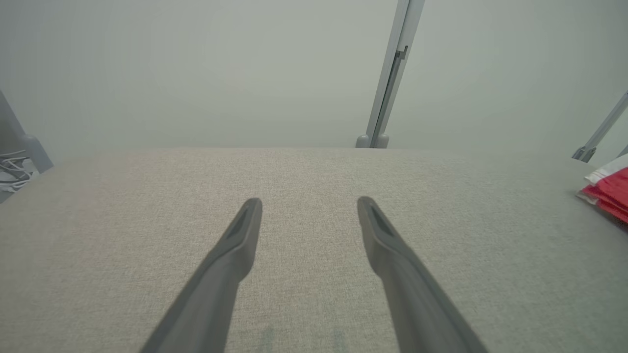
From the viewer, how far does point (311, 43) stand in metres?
0.597

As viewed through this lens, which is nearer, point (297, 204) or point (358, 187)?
point (297, 204)

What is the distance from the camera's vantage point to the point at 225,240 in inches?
3.11

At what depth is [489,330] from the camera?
177 mm

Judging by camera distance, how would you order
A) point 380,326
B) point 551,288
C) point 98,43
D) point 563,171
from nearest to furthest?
1. point 380,326
2. point 551,288
3. point 563,171
4. point 98,43

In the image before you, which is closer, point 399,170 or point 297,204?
point 297,204

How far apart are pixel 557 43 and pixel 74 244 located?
1.192 meters

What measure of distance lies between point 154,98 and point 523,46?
3.485 ft

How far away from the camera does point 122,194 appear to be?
27.1 centimetres

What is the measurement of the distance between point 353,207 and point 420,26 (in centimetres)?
61.3

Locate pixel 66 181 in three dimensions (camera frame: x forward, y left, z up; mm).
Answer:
(291, 313, 7)

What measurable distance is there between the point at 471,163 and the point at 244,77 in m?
0.555

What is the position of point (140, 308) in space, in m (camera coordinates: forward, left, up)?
(0.170, 0.125, -0.089)

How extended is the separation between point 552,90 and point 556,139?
0.821ft

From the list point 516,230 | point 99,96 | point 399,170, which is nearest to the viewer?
point 516,230

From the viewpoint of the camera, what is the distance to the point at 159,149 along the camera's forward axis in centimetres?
38.5

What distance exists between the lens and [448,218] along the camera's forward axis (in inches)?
10.76

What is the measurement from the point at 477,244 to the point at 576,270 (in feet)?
0.335

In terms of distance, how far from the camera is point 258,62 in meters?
0.603

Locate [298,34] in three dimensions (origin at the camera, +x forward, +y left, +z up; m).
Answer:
(0.581, 0.035, 0.375)

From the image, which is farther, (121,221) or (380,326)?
(121,221)

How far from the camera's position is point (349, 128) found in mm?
758

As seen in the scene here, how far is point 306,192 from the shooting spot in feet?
0.961
